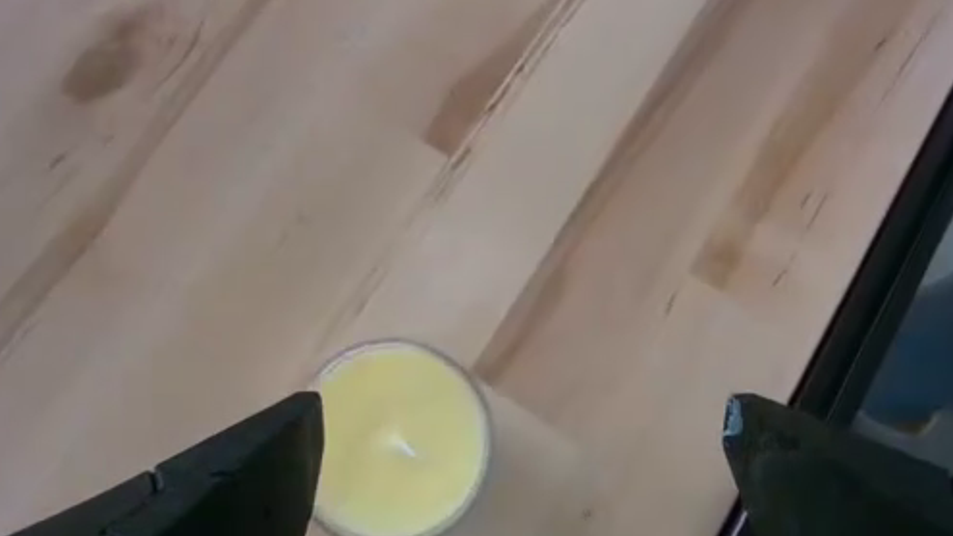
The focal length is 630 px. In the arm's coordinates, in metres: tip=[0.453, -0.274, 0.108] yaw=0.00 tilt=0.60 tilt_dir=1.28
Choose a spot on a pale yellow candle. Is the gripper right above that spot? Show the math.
Pale yellow candle: at (408, 428)
Spot straight below the gripper: (466, 436)
Offset right in the picture ≈ -0.015 m
Offset up in the picture ≈ 0.002 m
Picture right, in the arm's axes = (cos(yaw), sin(yaw)) = (cos(0.00), sin(0.00)) = (1.000, 0.000)
Picture up, in the arm's axes = (-sin(yaw), cos(yaw)) = (0.000, 1.000)
Move = offset right · picture right + offset up · picture up = -0.015 · (1.000, 0.000) + 0.002 · (0.000, 1.000) = (-0.015, 0.002) m
Target = tip + move = (0.453, -0.274) + (-0.015, 0.002) = (0.438, -0.272) m
Distance to move = √((-0.015)² + 0.002²) = 0.015 m
Lined up (within 0.02 m)? 0.015 < 0.02, so yes
